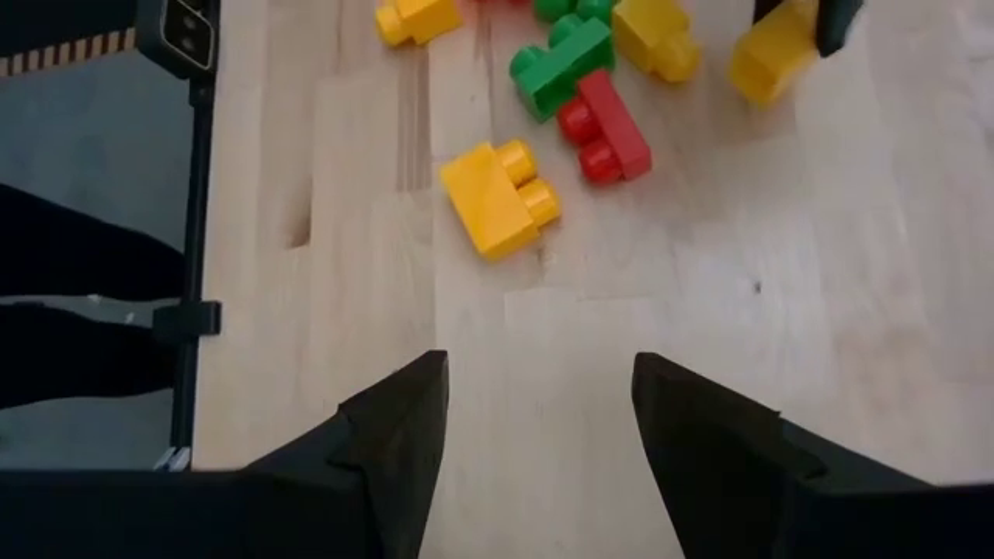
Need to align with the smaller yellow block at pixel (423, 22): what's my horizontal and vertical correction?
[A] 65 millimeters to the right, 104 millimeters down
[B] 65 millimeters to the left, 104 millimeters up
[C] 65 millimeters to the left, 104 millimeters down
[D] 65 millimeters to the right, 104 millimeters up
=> B
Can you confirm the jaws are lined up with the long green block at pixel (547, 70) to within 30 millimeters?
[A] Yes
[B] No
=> B
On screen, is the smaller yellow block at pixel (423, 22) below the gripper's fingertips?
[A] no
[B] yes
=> A
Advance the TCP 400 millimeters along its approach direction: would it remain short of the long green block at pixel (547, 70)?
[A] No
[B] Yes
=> A
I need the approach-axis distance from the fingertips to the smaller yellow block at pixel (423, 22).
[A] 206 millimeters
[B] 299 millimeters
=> B
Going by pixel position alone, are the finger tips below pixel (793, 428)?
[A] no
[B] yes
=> A
